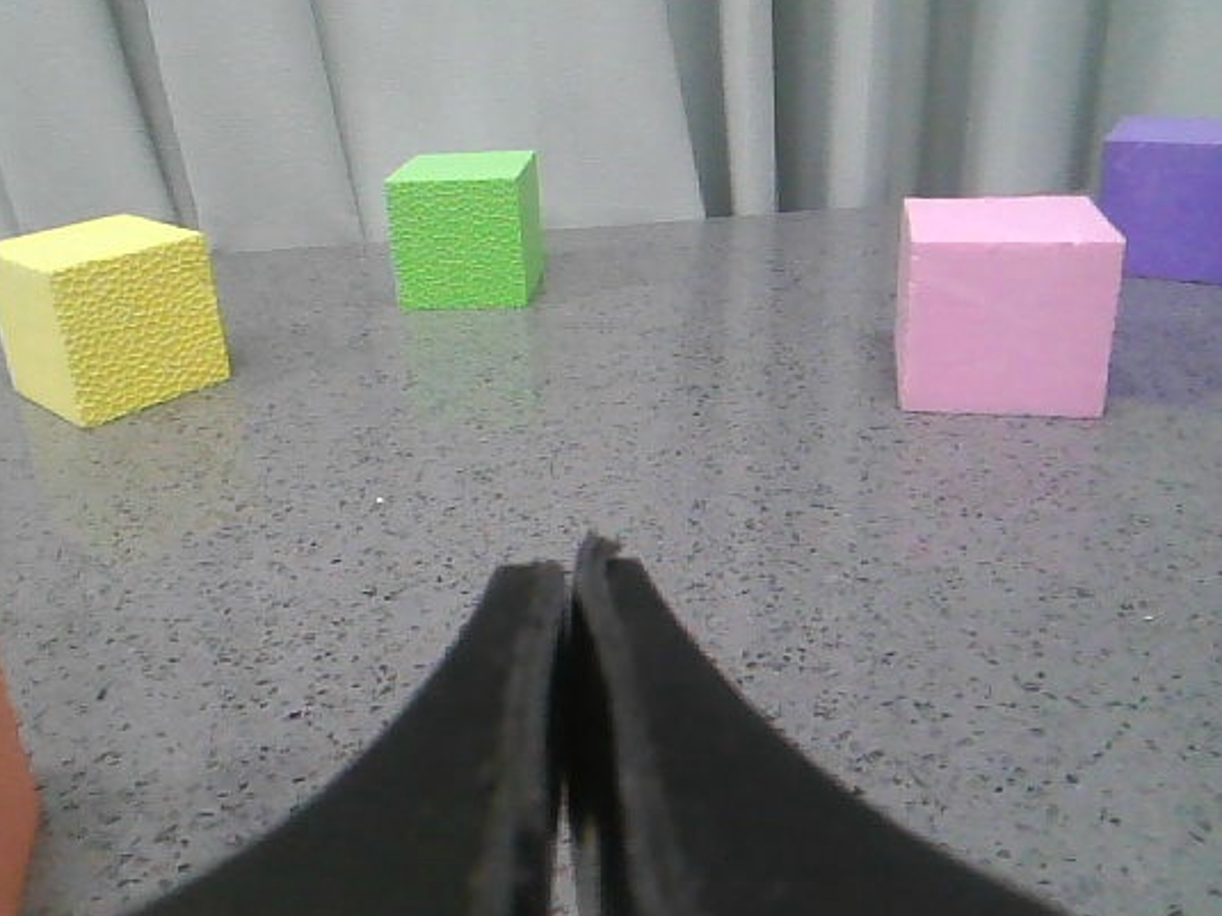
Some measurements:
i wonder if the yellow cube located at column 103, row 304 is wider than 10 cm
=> Nope.
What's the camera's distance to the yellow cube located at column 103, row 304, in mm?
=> 402 mm.
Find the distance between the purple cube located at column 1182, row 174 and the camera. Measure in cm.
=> 47.2 cm.
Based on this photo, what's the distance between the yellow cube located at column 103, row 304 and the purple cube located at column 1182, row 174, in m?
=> 0.432 m.
